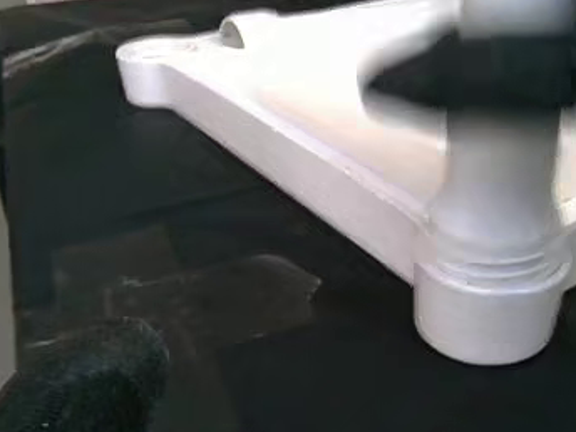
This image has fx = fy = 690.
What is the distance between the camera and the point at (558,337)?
~23.7 centimeters
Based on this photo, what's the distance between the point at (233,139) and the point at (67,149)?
~10.7 centimeters
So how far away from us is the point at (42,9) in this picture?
~73.6 centimeters
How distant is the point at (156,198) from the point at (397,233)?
~13.7 centimeters
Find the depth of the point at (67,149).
~40.4 centimeters
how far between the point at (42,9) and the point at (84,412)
~73.9 centimeters
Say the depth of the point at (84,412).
~7.5 centimeters
